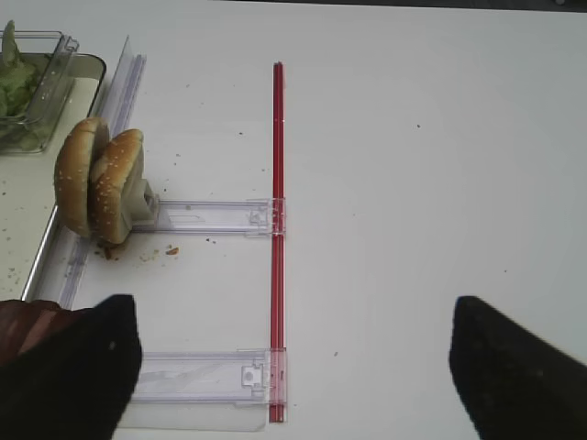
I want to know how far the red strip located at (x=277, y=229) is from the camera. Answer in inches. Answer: The depth of the red strip located at (x=277, y=229) is 15.7 in.
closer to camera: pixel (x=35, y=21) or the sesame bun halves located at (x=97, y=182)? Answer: Of pixel (x=35, y=21) and the sesame bun halves located at (x=97, y=182), nearest the camera position is the sesame bun halves located at (x=97, y=182).
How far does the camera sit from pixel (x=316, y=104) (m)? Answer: The distance between the lens and pixel (x=316, y=104) is 0.504 m.
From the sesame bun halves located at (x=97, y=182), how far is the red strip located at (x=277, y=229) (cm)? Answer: The sesame bun halves located at (x=97, y=182) and the red strip located at (x=277, y=229) sit about 15.2 cm from each other.
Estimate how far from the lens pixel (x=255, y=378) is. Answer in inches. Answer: Pixel (x=255, y=378) is at a depth of 12.7 in.
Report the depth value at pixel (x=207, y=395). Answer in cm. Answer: Pixel (x=207, y=395) lies at roughly 31.4 cm from the camera.
